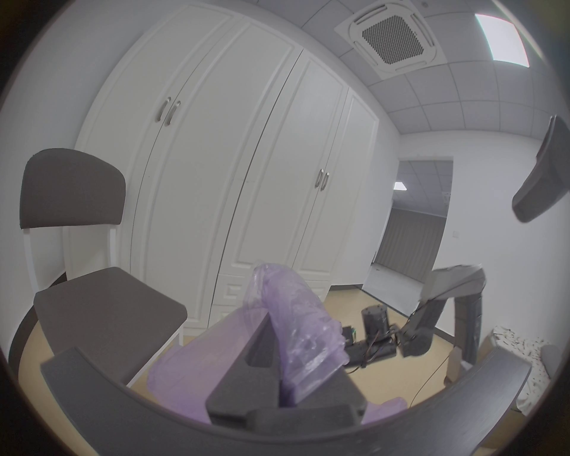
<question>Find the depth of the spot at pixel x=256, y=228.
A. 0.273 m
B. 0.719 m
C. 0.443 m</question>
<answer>B</answer>
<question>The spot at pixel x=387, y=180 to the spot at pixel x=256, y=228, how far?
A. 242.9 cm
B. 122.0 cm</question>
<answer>A</answer>
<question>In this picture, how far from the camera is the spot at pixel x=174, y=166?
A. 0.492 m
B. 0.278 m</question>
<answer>A</answer>
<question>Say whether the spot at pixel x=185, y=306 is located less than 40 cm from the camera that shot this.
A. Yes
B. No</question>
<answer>B</answer>
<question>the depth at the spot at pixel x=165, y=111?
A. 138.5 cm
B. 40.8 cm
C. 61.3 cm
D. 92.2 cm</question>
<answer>B</answer>
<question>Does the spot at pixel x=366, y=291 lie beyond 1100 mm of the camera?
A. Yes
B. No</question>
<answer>A</answer>
